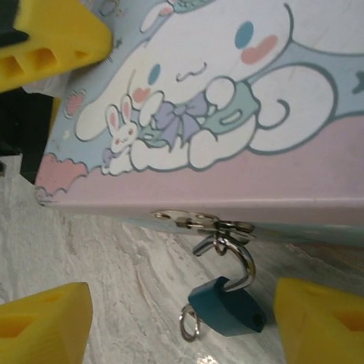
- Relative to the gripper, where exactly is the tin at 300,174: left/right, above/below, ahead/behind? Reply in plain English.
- 2.2 centimeters to the right, 4.9 centimeters up and 1.7 centimeters back from the fingertips.
